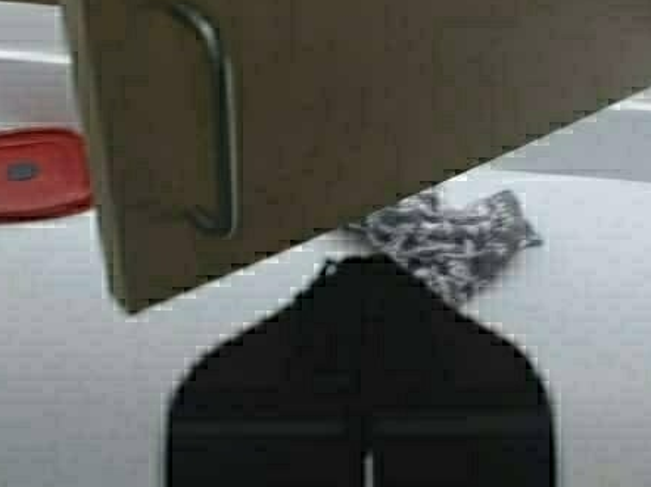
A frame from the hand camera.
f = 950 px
Where along the depth axis is point (610, 147), counting from the camera in m?
1.046 m
Can you estimate how far point (610, 147) is from point (75, 396) in m?
0.627 m
Quick one: point (500, 184) or point (121, 409), which is farther out from the camera?
point (500, 184)
From where this photo was taken, how far away is point (80, 265) in m?
0.923 m
